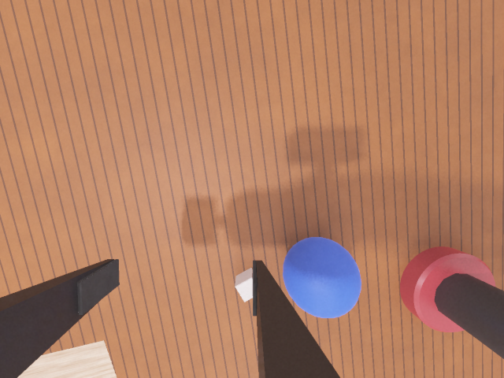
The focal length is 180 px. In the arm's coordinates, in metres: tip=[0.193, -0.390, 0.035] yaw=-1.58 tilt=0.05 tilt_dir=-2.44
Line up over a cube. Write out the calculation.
Cube: at (245, 284)
Where the gripper would land: (209, 231)
Error right in the picture ≈ 0.038 m
Error up in the picture ≈ -0.048 m
Picture right, in the arm's axes = (cos(yaw), sin(yaw)) = (cos(-1.58), sin(-1.58)) = (-0.009, -1.000)
Picture up, in the arm's axes = (-sin(yaw), cos(yaw)) = (1.000, -0.009)
Move = error right × picture right + error up × picture up = 0.038 × (-0.009, -1.000) + (-0.048) × (1.000, -0.009) = (-0.048, -0.038) m
Goal = tip + move = (0.193, -0.390) + (-0.048, -0.038) = (0.145, -0.428) m
Length of the move = √((-0.048)² + (-0.038)²) = 0.061 m
Lined up to begin with (within 0.02 m)? 0.061 ≥ 0.02, so no
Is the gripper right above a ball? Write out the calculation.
Ball: at (321, 277)
Where the gripper would land: (209, 231)
Error right in the picture ≈ 0.096 m
Error up in the picture ≈ -0.014 m
Picture right, in the arm's axes = (cos(yaw), sin(yaw)) = (cos(-1.58), sin(-1.58)) = (-0.009, -1.000)
Picture up, in the arm's axes = (-sin(yaw), cos(yaw)) = (1.000, -0.009)
Move = error right × picture right + error up × picture up = 0.096 × (-0.009, -1.000) + (-0.014) × (1.000, -0.009) = (-0.015, -0.096) m
Goal = tip + move = (0.193, -0.390) + (-0.015, -0.096) = (0.178, -0.486) m
Length of the move = √((-0.015)² + (-0.096)²) = 0.097 m
Lined up (within 0.02 m)? 0.097 ≥ 0.02, so no
